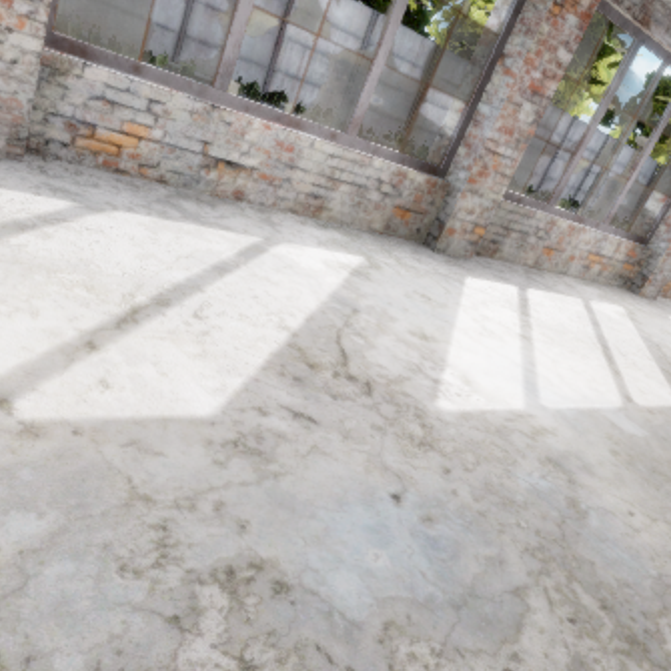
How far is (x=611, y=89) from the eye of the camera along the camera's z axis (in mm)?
7279

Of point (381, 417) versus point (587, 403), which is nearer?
point (381, 417)

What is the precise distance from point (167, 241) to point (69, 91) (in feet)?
4.31

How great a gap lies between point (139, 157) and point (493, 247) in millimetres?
4226

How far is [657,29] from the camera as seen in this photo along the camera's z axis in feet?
22.8

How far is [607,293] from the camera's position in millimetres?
8736

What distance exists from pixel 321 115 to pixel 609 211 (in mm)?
15373

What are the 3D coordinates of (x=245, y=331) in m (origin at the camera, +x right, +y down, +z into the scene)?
(-0.47, -0.01, 3.55)

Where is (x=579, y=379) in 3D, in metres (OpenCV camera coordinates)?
(1.99, 0.36, 5.00)

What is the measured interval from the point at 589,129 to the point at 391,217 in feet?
9.49

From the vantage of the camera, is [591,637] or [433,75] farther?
[433,75]

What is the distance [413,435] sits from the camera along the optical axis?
10.6ft

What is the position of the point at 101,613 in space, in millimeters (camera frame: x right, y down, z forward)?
(-623, 756, 1763)

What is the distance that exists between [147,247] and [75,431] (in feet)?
6.26

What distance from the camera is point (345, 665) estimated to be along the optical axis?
73.7 inches

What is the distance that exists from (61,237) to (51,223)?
18 cm

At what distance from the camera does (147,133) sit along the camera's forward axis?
499 cm

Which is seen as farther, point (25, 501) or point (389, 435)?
point (389, 435)

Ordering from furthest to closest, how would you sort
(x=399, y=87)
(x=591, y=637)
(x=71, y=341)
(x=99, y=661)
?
1. (x=399, y=87)
2. (x=71, y=341)
3. (x=591, y=637)
4. (x=99, y=661)

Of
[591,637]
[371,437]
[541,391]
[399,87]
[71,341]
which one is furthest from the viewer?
[399,87]

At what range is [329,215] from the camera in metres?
6.18

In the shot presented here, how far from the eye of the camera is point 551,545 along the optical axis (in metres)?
2.80

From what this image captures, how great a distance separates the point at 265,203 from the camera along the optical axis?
578cm
